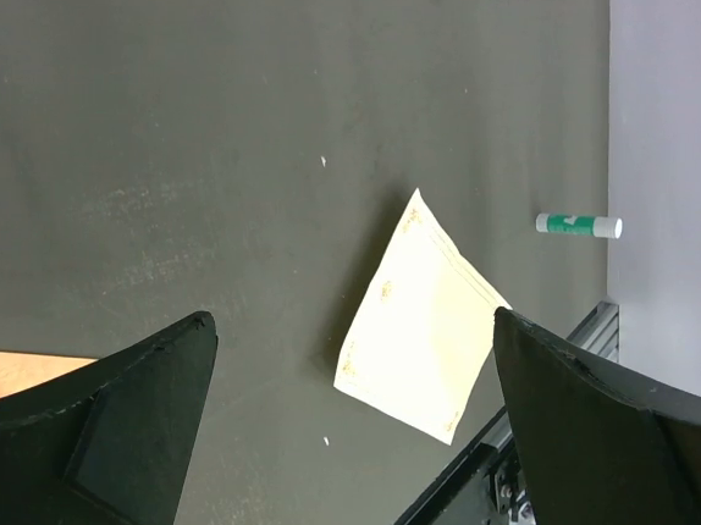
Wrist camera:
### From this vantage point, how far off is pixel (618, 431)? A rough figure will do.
8 cm

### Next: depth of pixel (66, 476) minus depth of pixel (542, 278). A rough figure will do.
-47 cm

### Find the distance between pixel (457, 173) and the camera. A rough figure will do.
40 cm

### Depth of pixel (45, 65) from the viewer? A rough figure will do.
19 cm

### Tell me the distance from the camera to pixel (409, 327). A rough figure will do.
37 cm

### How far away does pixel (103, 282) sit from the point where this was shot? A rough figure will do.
21 cm

